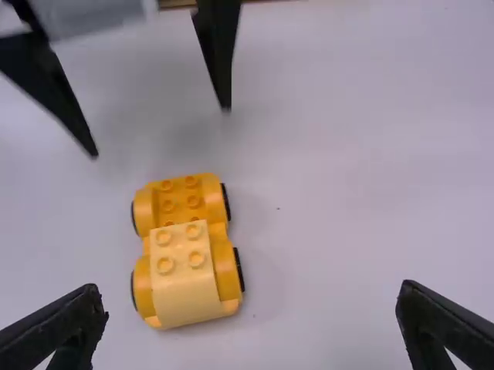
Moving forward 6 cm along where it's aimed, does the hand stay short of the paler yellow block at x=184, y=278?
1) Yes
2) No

2)

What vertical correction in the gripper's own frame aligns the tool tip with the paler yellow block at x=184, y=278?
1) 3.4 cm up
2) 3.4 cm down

2)

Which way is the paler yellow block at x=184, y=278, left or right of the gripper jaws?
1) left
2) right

1)

